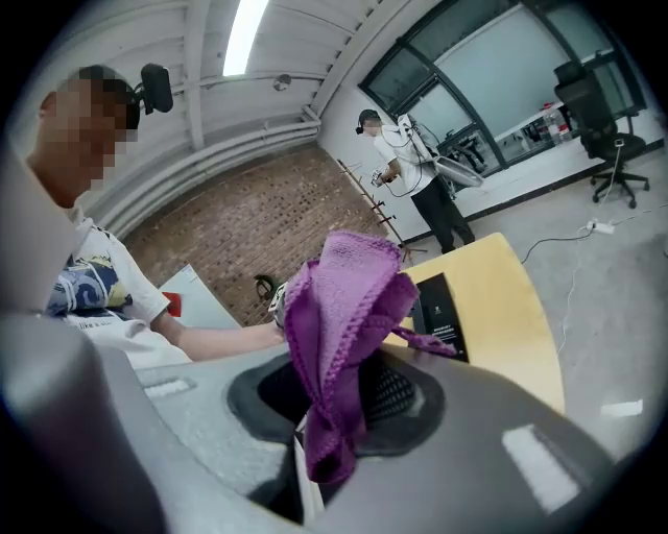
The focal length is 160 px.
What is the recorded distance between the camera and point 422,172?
3.735 ft

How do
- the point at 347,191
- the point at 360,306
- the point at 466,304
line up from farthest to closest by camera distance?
1. the point at 347,191
2. the point at 466,304
3. the point at 360,306

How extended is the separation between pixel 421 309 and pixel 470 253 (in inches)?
12.23

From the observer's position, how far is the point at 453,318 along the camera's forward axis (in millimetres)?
248

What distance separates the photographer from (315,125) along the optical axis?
1.919 metres

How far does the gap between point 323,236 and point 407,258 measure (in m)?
1.283

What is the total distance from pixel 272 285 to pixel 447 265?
98.5 centimetres

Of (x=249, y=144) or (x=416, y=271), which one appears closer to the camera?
(x=416, y=271)

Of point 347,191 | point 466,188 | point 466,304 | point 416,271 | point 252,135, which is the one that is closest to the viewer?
point 466,304

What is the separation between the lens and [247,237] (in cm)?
161.5

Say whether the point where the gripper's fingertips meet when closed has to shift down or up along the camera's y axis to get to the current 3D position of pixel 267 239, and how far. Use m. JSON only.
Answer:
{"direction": "up", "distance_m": 0.342}

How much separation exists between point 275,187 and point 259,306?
1.515m

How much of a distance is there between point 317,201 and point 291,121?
4.898 feet

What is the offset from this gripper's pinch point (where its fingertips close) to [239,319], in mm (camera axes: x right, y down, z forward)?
(-1015, 514, 1302)

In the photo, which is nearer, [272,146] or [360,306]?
[360,306]

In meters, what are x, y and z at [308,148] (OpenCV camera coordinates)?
(-0.532, -1.967, 2.311)

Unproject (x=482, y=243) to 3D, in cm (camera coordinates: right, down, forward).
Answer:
(47.1, -6.8, 41.4)

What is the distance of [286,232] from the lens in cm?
186.7

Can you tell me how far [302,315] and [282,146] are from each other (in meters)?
2.792

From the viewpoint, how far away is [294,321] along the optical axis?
0.066 metres

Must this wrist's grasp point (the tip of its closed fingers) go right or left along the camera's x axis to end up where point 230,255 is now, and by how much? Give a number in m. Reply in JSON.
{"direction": "left", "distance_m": 1.155}

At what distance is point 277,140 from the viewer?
1731mm

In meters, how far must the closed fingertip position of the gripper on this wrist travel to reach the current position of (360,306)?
0.057

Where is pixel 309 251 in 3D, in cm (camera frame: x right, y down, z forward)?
(-38.4, -15.7, 197.8)

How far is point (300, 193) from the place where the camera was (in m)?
2.069

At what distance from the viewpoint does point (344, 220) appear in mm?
2367

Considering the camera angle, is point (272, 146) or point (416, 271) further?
point (272, 146)
